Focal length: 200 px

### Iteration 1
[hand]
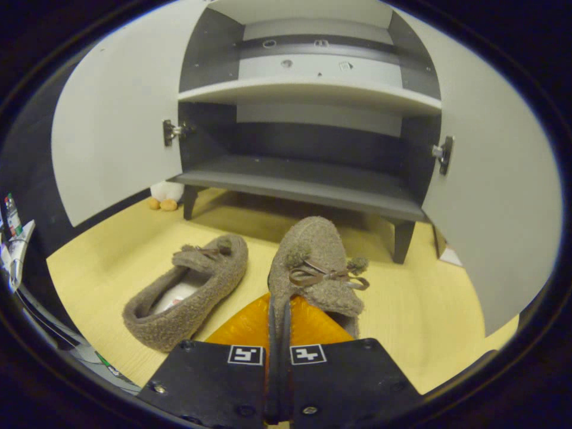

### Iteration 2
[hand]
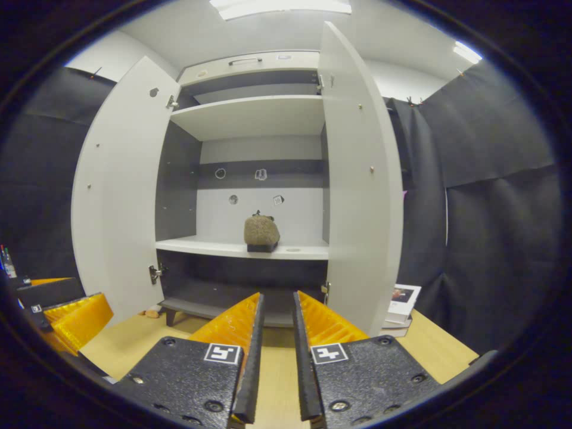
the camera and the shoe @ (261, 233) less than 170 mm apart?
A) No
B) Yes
A)
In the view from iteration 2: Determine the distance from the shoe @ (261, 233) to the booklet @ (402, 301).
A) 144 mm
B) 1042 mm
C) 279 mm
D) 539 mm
D)
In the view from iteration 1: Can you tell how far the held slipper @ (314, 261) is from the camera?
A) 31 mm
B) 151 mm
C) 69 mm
B)
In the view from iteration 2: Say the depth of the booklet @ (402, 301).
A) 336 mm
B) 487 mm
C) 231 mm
B)
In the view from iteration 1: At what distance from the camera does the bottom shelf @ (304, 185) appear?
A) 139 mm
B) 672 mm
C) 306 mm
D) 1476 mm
C)
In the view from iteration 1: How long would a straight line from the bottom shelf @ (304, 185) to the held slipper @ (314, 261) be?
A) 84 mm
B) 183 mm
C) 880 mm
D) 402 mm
B)
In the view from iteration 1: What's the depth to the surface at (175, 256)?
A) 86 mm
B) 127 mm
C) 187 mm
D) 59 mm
C)
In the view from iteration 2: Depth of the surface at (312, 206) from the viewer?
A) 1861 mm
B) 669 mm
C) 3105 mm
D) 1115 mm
B)
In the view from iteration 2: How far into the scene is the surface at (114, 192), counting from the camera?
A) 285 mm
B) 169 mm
A)
